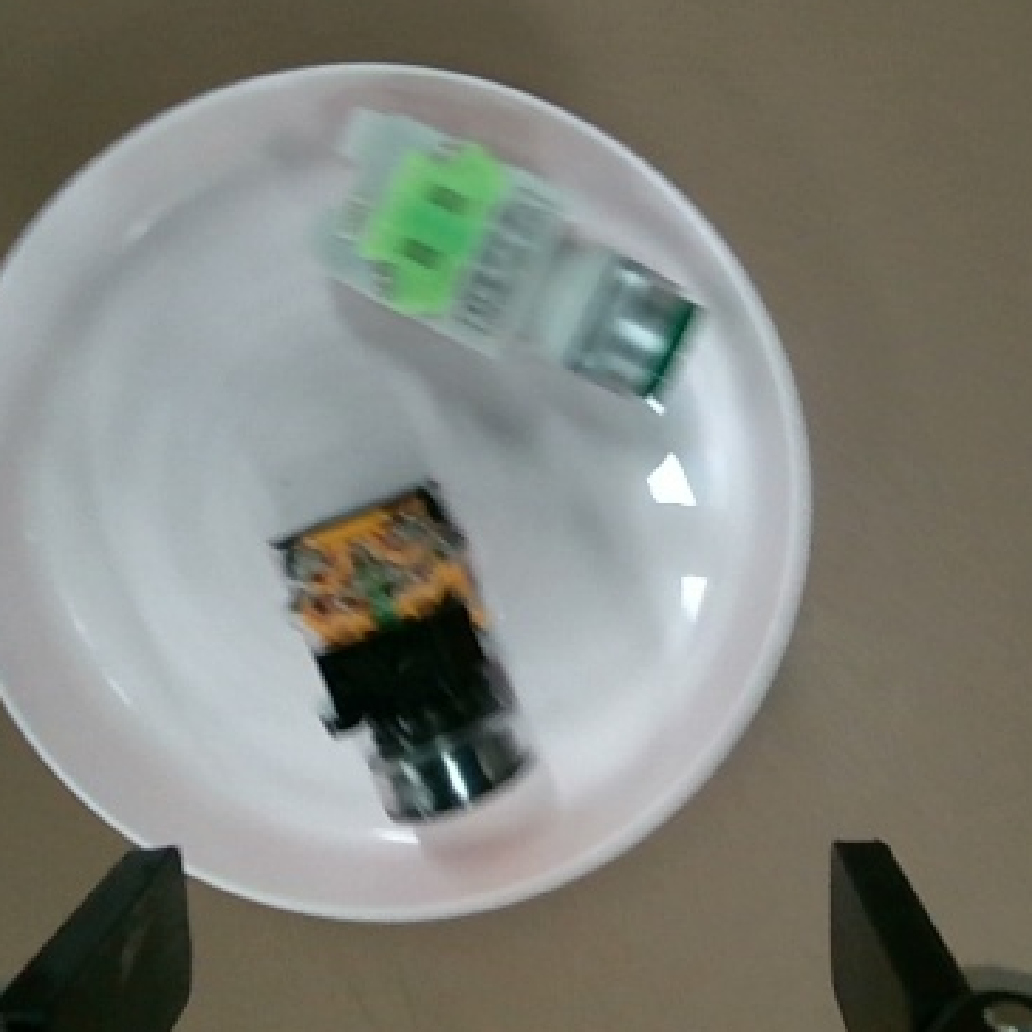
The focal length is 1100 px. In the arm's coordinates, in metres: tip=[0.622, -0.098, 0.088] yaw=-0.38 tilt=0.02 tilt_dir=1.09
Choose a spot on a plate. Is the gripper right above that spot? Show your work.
Plate: at (91, 493)
Spot straight below the gripper: (528, 695)
Error right in the image ≈ -0.098 m
Error up in the image ≈ 0.047 m
Image right, in the arm's axes = (cos(yaw), sin(yaw)) = (cos(-0.38), sin(-0.38)) = (0.929, -0.371)
Image up, in the arm's axes = (-sin(yaw), cos(yaw)) = (0.371, 0.929)
Move = error right * image right + error up * image up = -0.098 * (0.929, -0.371) + 0.047 * (0.371, 0.929) = (-0.074, 0.080) m
Goal = tip + move = (0.622, -0.098) + (-0.074, 0.080) = (0.548, -0.018) m
Distance to move = sqrt((-0.074)^2 + 0.080^2) = 0.109 m
Lined up (within 0.02 m)? 0.109 >= 0.02, so no
